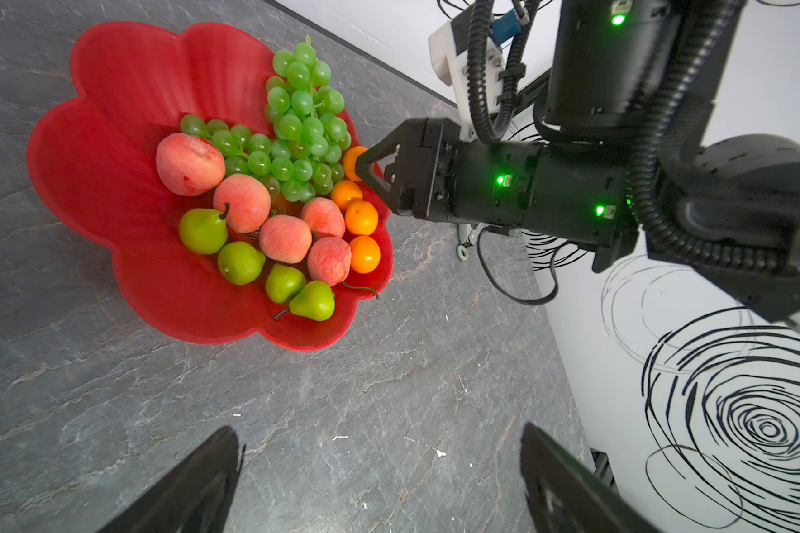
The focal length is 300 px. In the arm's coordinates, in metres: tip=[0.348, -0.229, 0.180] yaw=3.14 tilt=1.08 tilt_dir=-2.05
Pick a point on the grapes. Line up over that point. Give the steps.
Grapes: at (301, 131)
Spot straight below the gripper: (223, 424)
Gap right in the picture ≈ 0.002 m
Gap up in the picture ≈ 0.206 m
Picture right, in the arm's axes = (cos(yaw), sin(yaw)) = (cos(3.14), sin(3.14)) = (-1.000, 0.002)
Picture up, in the arm's axes = (-sin(yaw), cos(yaw)) = (-0.002, -1.000)
Move = gap right * picture right + gap up * picture up = 0.002 * (-1.000, 0.002) + 0.206 * (-0.002, -1.000) = (-0.002, -0.206) m
Target = tip + move = (0.348, -0.229) + (-0.002, -0.206) = (0.346, -0.435) m
Length of the move = sqrt((-0.002)^2 + (-0.206)^2) = 0.206 m
Lined up before the move (within 0.02 m)? 0.206 >= 0.02, so no
